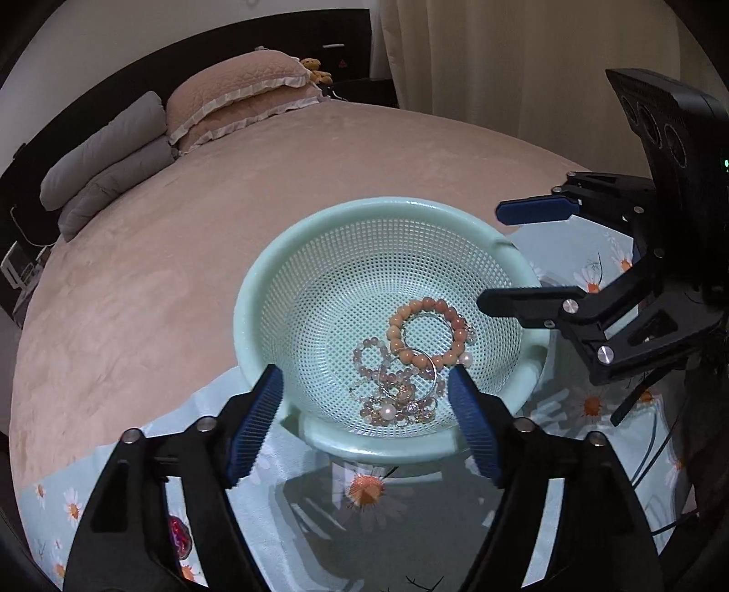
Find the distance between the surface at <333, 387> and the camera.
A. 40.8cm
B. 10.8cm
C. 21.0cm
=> C.
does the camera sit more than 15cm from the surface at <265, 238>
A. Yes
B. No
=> A.
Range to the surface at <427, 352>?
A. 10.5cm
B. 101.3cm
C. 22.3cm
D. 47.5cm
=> C.
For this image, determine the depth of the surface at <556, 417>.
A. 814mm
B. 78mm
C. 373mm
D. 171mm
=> D.
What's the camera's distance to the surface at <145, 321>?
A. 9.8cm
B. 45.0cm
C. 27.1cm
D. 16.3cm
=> C.
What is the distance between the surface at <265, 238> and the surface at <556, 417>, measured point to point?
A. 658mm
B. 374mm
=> B.
